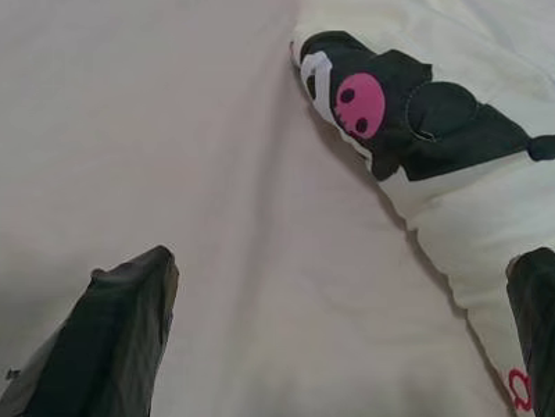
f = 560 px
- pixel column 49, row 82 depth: 46.6 centimetres.
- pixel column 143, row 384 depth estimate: 8.7 centimetres.
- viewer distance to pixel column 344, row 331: 33.6 centimetres.
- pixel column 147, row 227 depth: 38.0 centimetres.
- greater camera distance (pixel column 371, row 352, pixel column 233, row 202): Pixel column 233, row 202.
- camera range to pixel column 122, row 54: 48.2 centimetres.
